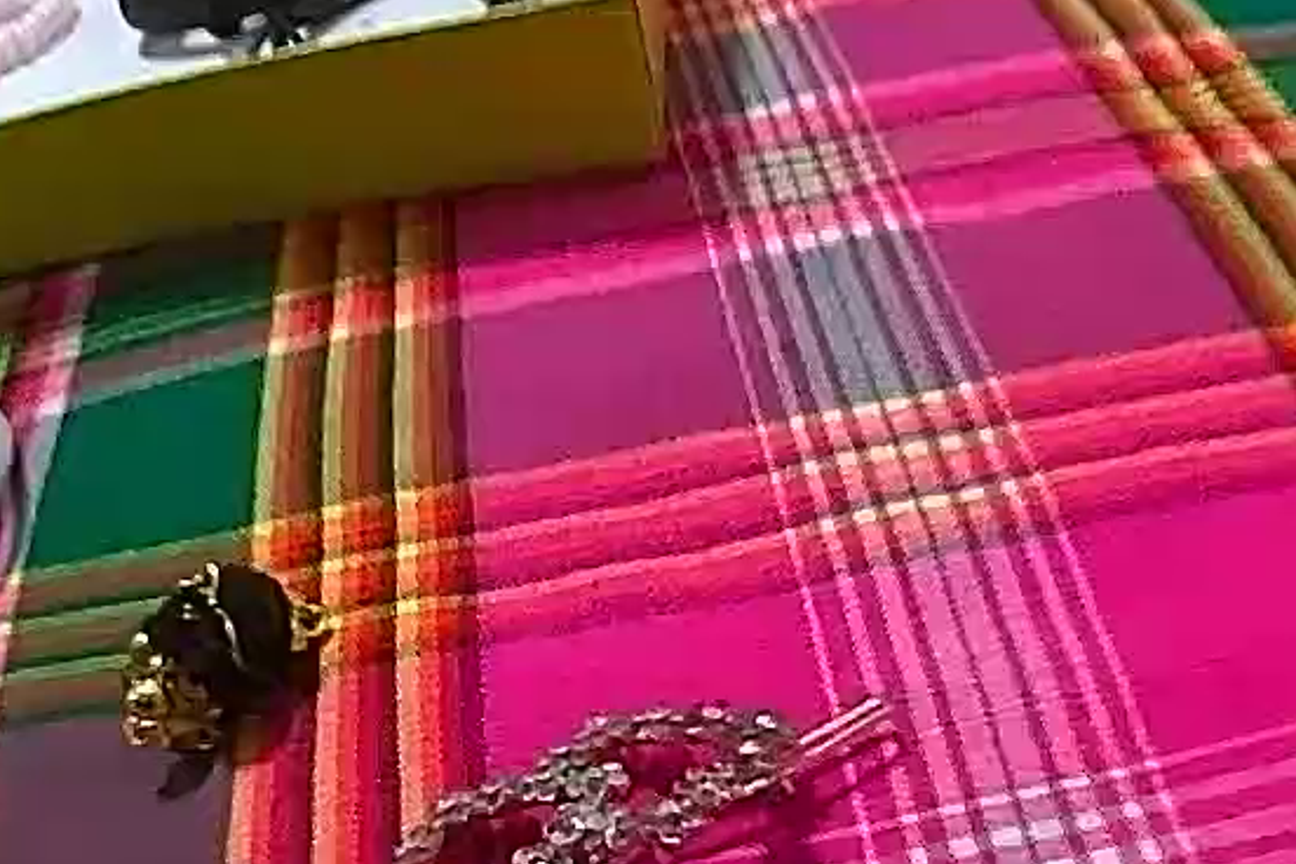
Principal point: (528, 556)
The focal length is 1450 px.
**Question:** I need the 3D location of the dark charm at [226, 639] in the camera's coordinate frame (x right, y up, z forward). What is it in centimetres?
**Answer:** -3.6, -1.0, 17.1

